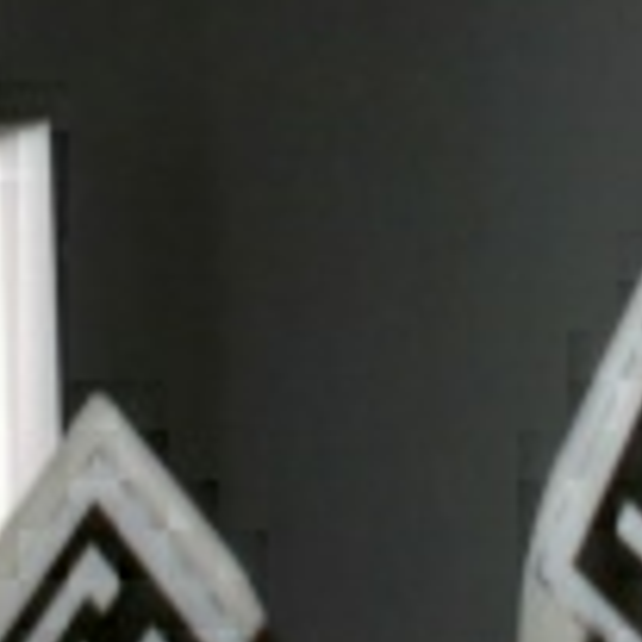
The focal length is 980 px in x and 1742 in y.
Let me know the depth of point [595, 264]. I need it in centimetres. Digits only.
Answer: 19.7
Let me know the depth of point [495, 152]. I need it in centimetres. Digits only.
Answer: 19.5
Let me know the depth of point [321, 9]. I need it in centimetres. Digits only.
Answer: 19.3
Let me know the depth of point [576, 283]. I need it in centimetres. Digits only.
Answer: 19.8
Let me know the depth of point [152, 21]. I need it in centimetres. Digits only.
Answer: 19.4
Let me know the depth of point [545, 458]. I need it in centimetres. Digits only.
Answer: 20.1
